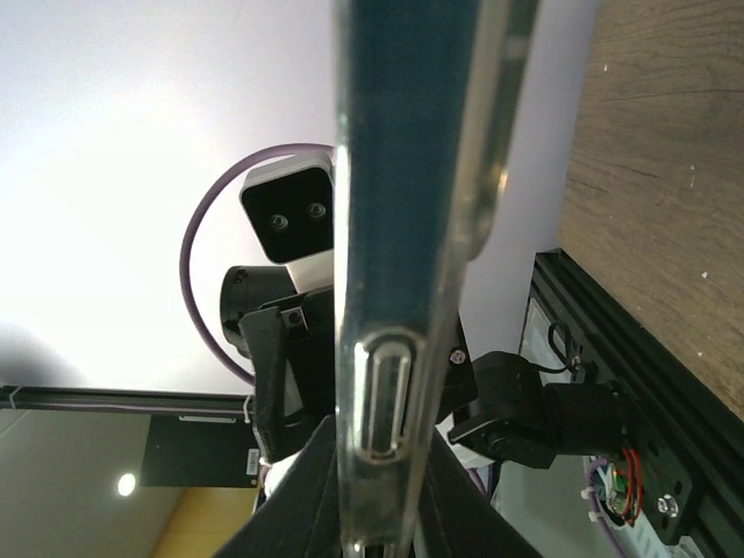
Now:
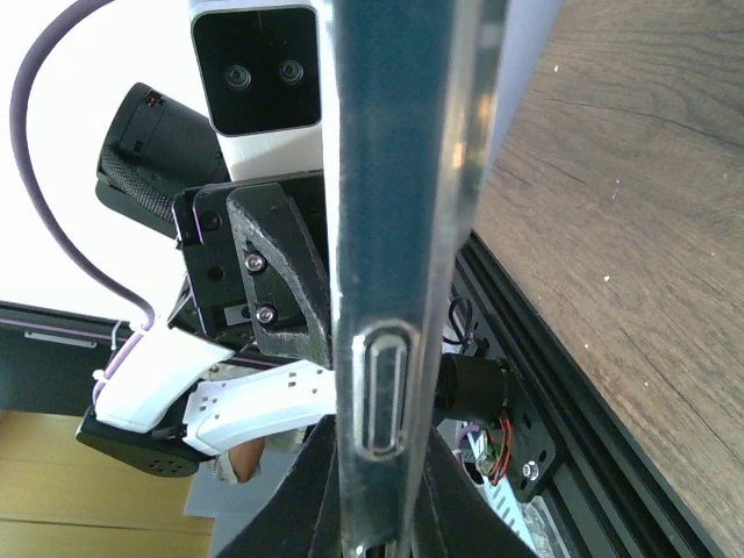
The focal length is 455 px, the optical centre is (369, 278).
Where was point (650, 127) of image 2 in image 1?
[713, 102]
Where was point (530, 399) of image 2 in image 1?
[651, 422]
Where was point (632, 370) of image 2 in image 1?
out of view
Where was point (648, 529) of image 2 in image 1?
out of view
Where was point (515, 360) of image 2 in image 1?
[628, 381]
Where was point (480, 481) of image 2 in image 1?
[620, 523]
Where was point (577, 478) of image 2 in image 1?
[725, 512]
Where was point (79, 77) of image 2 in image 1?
[185, 196]
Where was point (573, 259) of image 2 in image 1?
[665, 261]
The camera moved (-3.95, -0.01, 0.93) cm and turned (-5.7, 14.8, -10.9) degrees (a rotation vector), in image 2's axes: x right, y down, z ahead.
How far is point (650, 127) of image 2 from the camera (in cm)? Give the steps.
Same point in image 1: (713, 102)
Lens distortion: small
Without the rotation = (713, 102) rotated by (5.7, -14.8, 10.9) degrees = (590, 130)
Parallax in x = 590 − 650 = -60 px
Pixels from centre = 590 − 369 = 221 px
Depth = (focal length × move right − pixels from centre × move ahead) ÷ parallax = (455 × (-3.95) − 221 × 0.93) ÷ (-60) = (-1797.25 − 205.53) ÷ (-60) = -2002.78 ÷ (-60) = 33.4 cm
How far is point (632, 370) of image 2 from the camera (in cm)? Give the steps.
Same point in image 1: out of view, so can't triangulate
Estimated depth ≈ 30.9 cm
